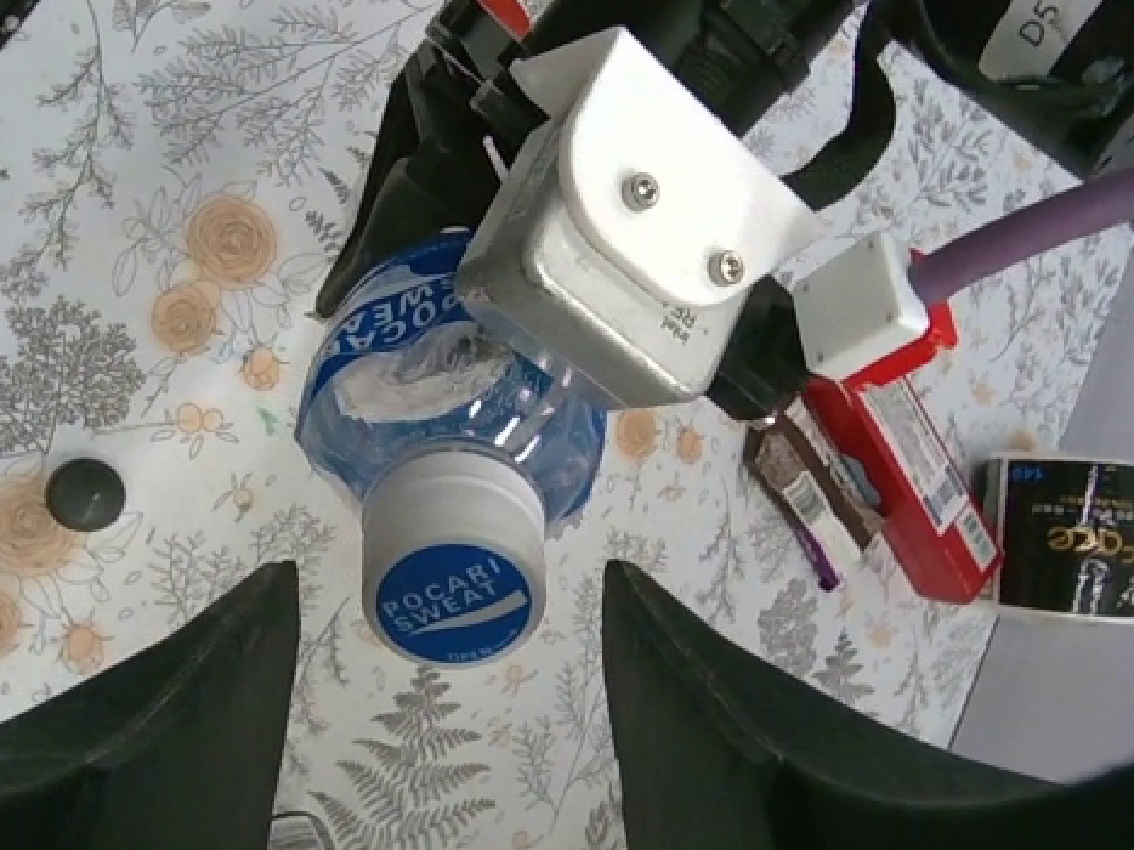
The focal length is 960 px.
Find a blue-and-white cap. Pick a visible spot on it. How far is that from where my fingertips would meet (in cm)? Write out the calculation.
Where the fingertips would meet: pixel (448, 585), depth ~ 14.9 cm
Blue-and-white cap: pixel (452, 518), depth ~ 14.5 cm
Forward = object depth - fingertip depth = 14.5 - 14.9 = -0.4 cm
Right of the fingertips ~ 0.1 cm
Down from the fingertips ~ -1.1 cm
Total distance = sqrt(forward**2 + right**2 + down**2) = sqrt((-0.4)**2 + 0.1**2 + (-1.1)**2) = 1.2 cm
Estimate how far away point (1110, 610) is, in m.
0.600
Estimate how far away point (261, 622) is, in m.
0.123
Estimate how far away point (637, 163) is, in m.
0.145
